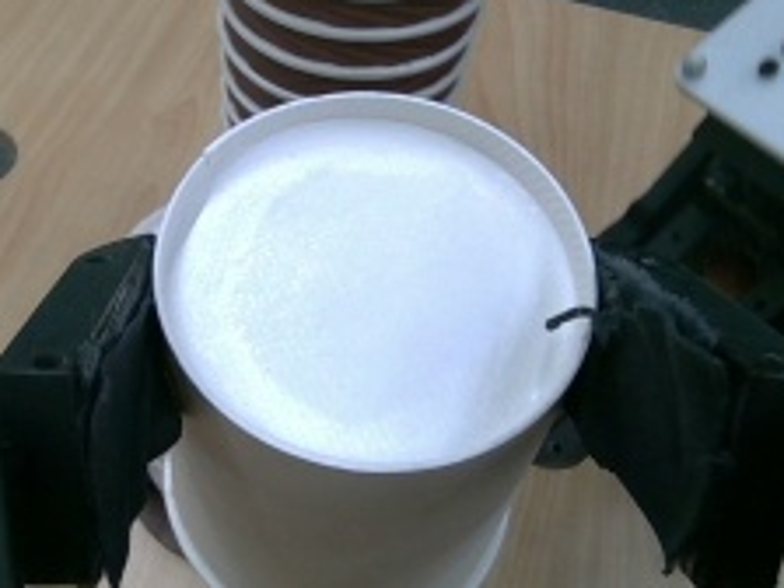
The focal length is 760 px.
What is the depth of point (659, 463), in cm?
8.3
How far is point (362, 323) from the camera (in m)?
0.095
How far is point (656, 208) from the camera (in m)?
0.238
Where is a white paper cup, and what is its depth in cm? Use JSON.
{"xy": [376, 260], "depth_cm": 9.9}
